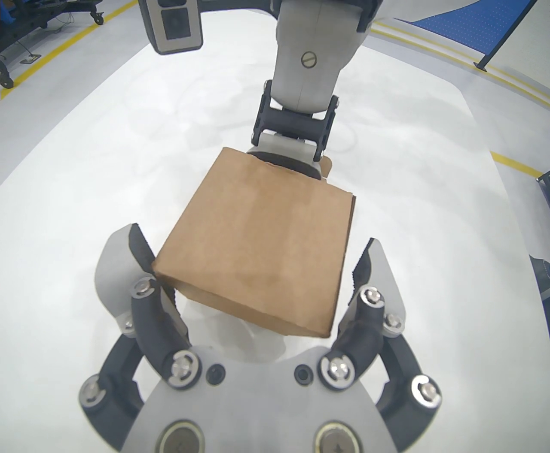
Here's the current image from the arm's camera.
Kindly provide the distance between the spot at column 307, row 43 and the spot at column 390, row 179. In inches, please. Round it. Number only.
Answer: 8
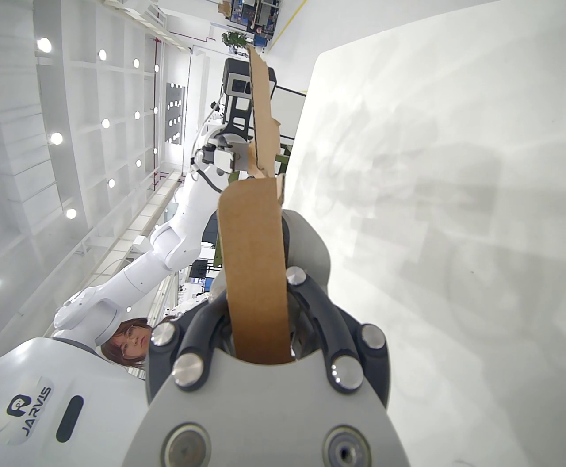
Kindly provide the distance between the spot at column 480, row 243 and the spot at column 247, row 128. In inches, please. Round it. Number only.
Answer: 13
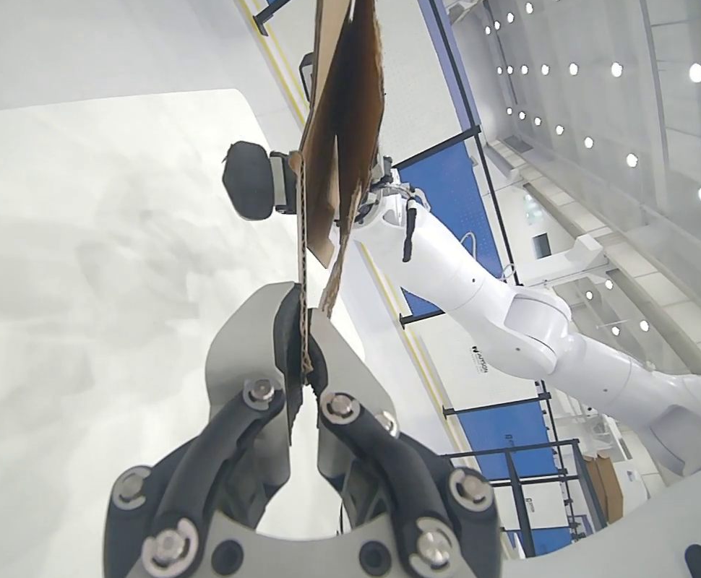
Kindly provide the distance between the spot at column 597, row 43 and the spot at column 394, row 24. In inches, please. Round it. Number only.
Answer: 162
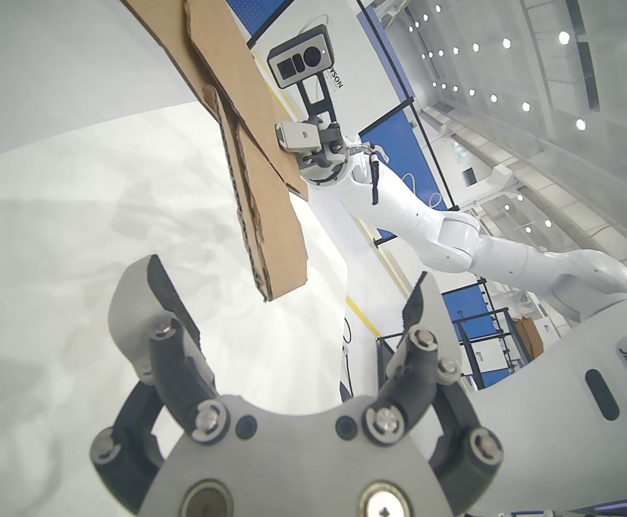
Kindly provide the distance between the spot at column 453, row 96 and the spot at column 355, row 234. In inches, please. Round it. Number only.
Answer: 218
